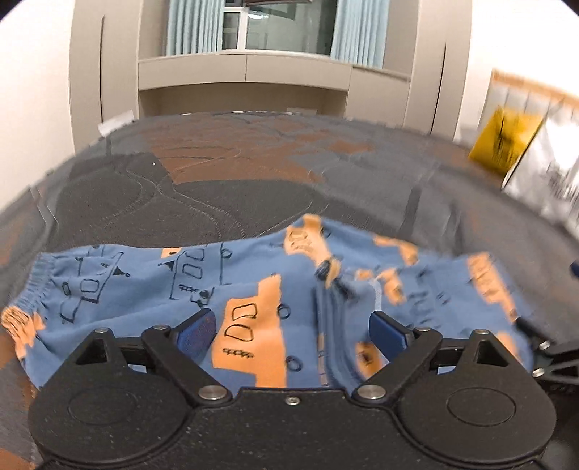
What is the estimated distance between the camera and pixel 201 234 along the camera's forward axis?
274 mm

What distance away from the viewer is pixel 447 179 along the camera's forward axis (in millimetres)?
577

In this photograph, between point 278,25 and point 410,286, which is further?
point 278,25

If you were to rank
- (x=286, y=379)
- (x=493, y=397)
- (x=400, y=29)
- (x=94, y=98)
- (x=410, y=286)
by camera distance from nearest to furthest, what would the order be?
(x=493, y=397)
(x=286, y=379)
(x=410, y=286)
(x=94, y=98)
(x=400, y=29)

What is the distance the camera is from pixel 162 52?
145.4 centimetres

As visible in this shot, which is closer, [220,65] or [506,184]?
[506,184]

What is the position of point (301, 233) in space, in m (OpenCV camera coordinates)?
(0.005, -0.016, 0.264)

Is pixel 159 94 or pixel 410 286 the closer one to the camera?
pixel 410 286

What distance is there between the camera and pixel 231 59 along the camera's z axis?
128.6 cm

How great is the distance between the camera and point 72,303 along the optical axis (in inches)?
5.58

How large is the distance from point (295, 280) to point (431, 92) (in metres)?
2.082

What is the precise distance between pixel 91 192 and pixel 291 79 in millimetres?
1472

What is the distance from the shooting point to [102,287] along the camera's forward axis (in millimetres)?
154

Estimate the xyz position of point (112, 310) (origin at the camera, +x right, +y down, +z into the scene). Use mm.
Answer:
(-125, 41, 150)

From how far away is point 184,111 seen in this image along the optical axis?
171.5cm

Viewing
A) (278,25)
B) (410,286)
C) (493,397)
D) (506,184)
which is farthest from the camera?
(278,25)

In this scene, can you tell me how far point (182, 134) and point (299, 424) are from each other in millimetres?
781

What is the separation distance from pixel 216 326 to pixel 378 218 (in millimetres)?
260

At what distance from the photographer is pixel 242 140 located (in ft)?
2.062

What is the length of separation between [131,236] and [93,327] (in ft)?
0.481

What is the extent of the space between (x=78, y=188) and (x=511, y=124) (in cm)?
113.3

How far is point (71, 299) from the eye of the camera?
0.143 meters

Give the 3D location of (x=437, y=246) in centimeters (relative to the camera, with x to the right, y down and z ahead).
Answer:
(17.3, -0.4, 30.1)
